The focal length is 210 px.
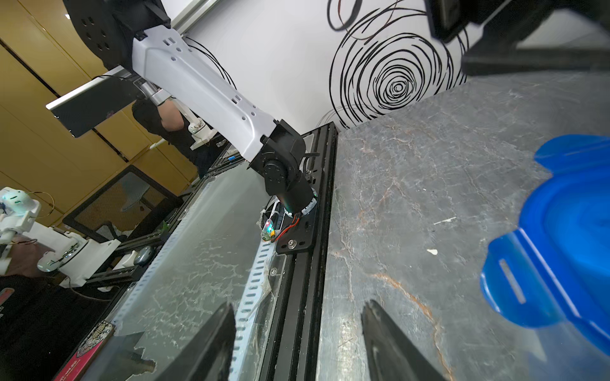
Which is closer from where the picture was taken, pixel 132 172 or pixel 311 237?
pixel 311 237

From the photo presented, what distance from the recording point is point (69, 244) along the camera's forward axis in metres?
0.67

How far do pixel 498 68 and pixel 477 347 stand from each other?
0.20 meters

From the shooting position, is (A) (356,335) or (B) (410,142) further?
(B) (410,142)

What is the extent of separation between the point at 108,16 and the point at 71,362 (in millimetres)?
582

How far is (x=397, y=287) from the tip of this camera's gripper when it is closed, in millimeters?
191

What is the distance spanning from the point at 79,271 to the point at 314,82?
0.89 m

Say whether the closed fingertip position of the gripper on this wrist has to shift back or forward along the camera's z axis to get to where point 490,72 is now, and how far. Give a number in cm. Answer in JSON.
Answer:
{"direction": "forward", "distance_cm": 4.5}

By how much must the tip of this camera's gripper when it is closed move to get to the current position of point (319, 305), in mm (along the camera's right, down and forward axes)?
(25, 89, 180)

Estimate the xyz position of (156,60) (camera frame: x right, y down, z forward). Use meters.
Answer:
(-0.179, -0.152, 0.269)

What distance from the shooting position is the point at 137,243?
0.67 metres

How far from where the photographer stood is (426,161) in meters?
0.35

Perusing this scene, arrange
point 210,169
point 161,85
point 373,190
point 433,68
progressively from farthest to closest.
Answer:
point 210,169 > point 433,68 > point 373,190 > point 161,85

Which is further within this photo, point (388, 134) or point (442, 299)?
point (388, 134)

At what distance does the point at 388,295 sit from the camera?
239mm

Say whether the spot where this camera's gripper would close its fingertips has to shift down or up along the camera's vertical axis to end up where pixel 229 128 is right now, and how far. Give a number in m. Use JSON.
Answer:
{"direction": "up", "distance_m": 0.134}

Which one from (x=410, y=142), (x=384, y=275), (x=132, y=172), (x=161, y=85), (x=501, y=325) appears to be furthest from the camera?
(x=132, y=172)

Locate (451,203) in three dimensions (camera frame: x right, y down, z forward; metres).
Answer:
(0.200, 0.017, 0.279)

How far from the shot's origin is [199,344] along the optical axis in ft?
0.22

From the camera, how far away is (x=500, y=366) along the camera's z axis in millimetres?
167

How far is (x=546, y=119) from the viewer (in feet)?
0.97

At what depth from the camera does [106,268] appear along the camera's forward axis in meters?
0.69

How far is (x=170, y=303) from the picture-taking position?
0.42 metres

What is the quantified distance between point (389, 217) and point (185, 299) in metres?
0.39

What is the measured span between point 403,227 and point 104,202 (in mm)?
1636

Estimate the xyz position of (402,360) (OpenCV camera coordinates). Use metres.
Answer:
(0.030, 0.047, 0.062)
